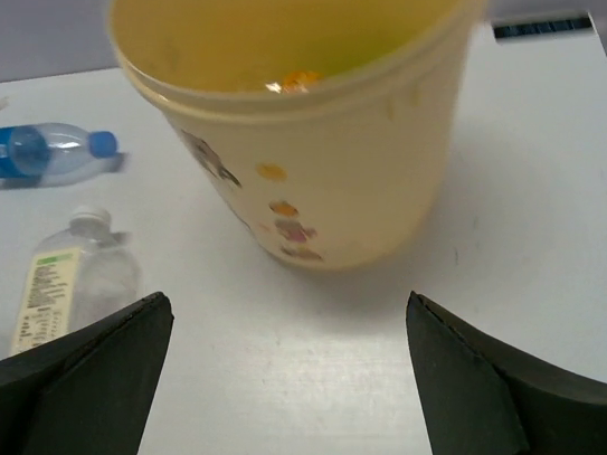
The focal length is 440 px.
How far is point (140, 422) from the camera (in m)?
0.124
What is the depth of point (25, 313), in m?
0.384
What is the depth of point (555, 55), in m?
0.506
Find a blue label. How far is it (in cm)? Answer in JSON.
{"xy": [13, 151], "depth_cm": 52.7}
